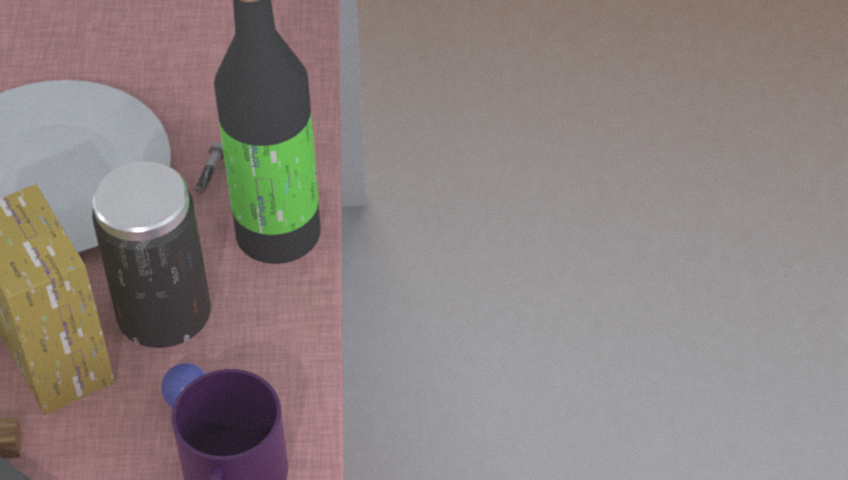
Question: If I drew a straight line from the point at (680, 9) to the box at (48, 305), how long would it be?
Answer: 5.7 feet.

Question: Which is the far one, the box at (48, 305) or the bolt at (209, 167)?
Answer: The bolt.

Question: What's the 3D distance the bolt at (209, 167) to the jar at (151, 254)?
Answer: 0.8 feet.

Question: At what distance from the camera does the jar at (151, 254) appear?
Answer: 4.3 feet.

